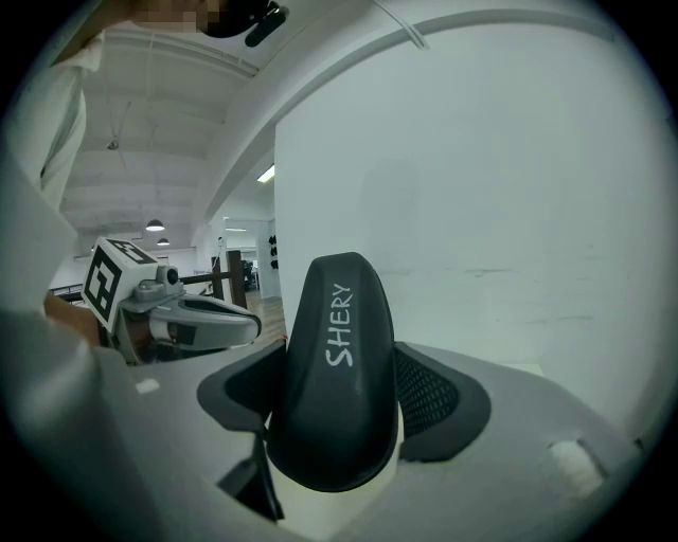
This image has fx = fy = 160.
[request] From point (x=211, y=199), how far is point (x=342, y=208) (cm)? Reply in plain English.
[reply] The 3D distance between point (x=211, y=199) and point (x=342, y=208) comes to 242.3 cm.
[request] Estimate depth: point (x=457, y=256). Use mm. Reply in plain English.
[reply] The estimated depth of point (x=457, y=256) from the camera is 389 mm.
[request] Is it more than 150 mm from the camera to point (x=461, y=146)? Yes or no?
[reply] yes
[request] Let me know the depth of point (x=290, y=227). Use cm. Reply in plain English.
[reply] Point (x=290, y=227) has a depth from the camera of 81.5 cm.
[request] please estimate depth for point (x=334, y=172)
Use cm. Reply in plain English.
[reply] From the viewpoint of this photo, point (x=334, y=172) is 60.9 cm away.
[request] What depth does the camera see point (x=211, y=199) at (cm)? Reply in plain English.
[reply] The distance between the lens and point (x=211, y=199) is 188.3 cm.
